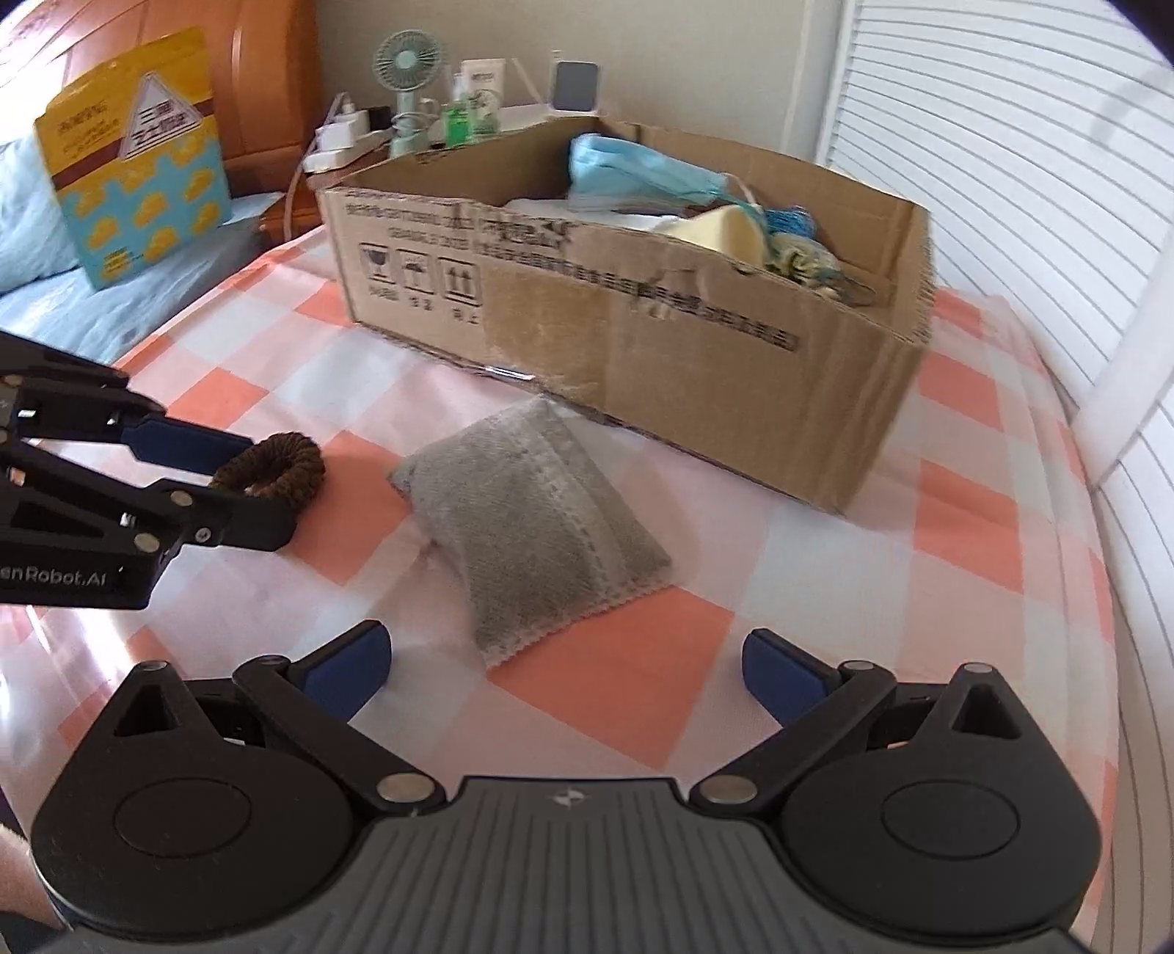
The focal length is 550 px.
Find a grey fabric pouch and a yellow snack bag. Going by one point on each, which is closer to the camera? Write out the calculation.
Grey fabric pouch: pixel (544, 541), depth ≈ 16.2 cm
Yellow snack bag: pixel (156, 197), depth ≈ 47.8 cm
Compare the depths: 16.2 < 47.8
Closer: grey fabric pouch
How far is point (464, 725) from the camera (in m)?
0.137
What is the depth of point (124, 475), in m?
0.195
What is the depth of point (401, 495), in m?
0.188
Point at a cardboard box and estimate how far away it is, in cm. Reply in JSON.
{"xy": [784, 385], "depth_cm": 15.5}
